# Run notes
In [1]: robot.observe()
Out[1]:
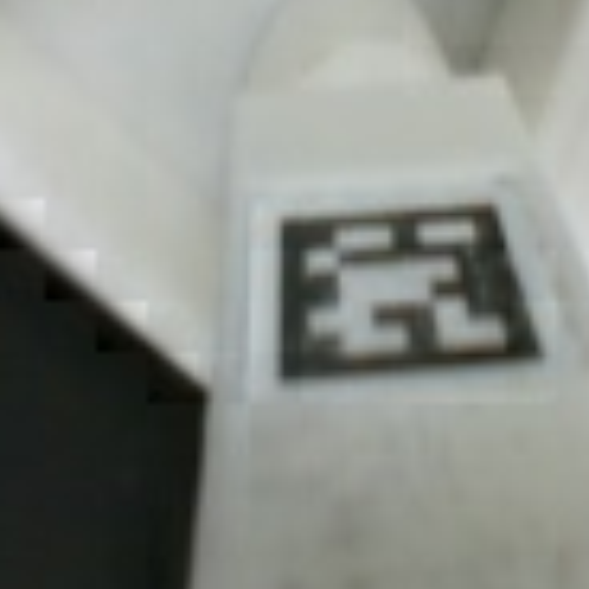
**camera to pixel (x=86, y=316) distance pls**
5.9 inches

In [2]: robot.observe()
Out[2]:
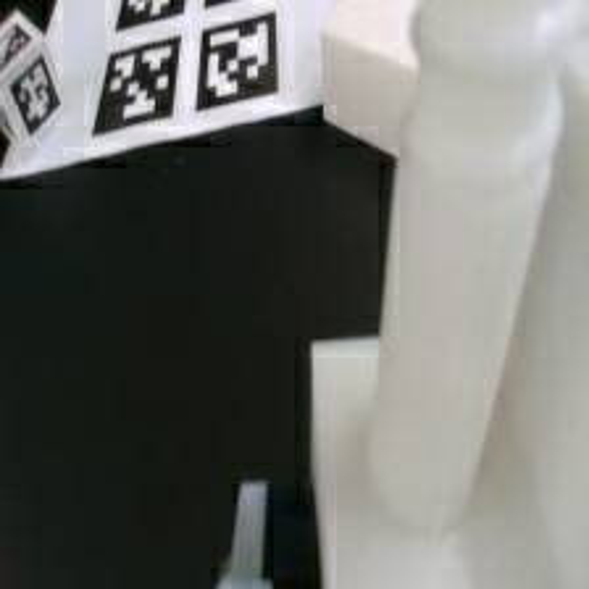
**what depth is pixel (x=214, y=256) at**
7.6 inches

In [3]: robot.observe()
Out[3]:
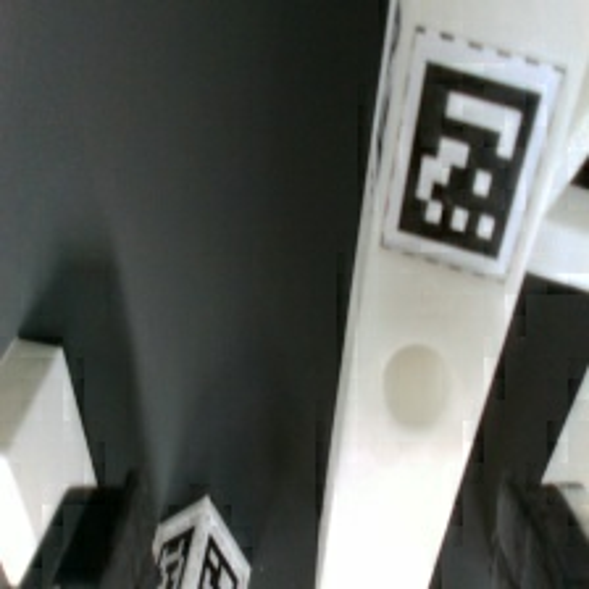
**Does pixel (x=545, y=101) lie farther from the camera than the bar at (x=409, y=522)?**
No

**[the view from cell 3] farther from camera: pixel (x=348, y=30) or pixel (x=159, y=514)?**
Pixel (x=159, y=514)

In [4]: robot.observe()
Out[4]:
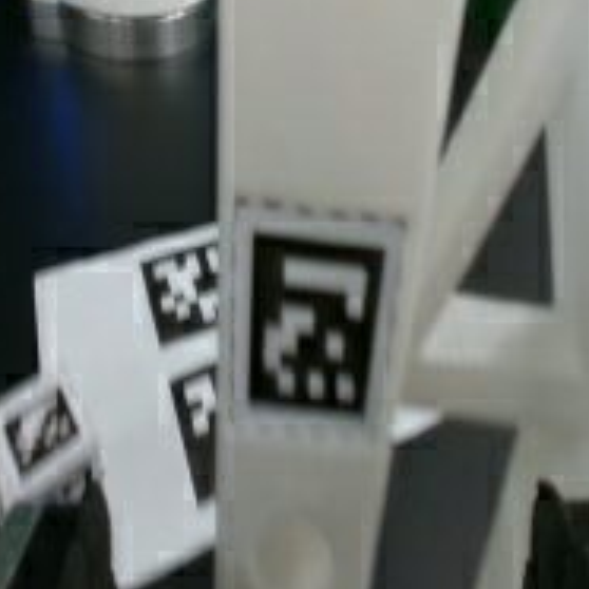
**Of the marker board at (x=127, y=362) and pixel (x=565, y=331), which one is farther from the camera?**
The marker board at (x=127, y=362)

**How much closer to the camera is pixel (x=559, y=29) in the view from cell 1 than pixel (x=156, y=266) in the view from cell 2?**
2.8 inches

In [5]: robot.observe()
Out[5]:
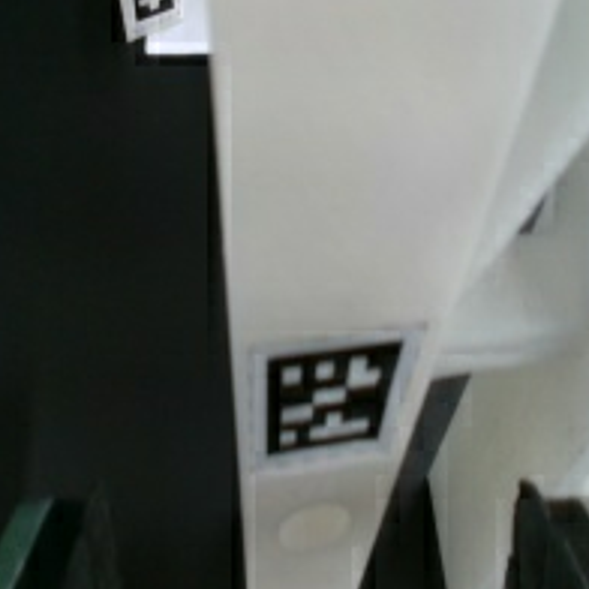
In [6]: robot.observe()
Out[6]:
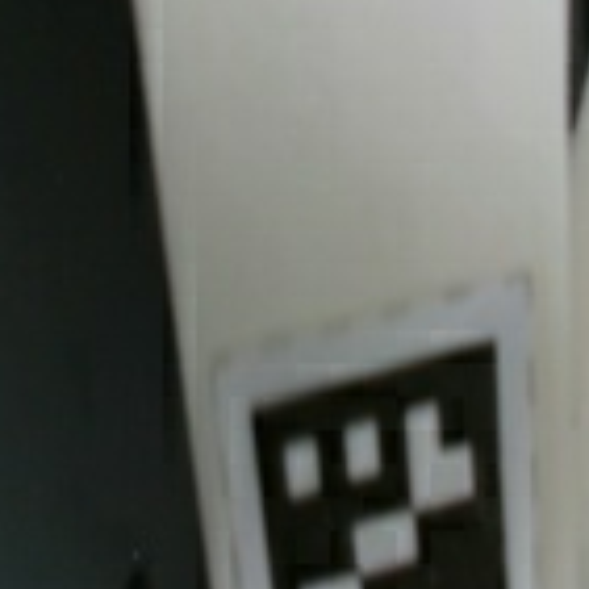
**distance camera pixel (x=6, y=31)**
6.5 inches

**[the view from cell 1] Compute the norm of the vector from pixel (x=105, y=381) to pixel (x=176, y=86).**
1.1 inches

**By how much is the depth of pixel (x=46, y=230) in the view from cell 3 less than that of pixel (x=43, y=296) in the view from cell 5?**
2.3 inches

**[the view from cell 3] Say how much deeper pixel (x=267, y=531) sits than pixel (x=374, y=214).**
3.6 inches

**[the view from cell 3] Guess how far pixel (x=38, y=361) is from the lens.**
6.0 inches

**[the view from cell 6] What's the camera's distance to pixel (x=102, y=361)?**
7.2 inches

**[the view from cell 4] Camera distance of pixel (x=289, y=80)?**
2.6 inches

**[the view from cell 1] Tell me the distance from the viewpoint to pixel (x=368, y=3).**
5.4 inches

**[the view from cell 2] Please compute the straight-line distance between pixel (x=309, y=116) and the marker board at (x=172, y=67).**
3.7 inches

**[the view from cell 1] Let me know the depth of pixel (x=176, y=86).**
5.6 inches

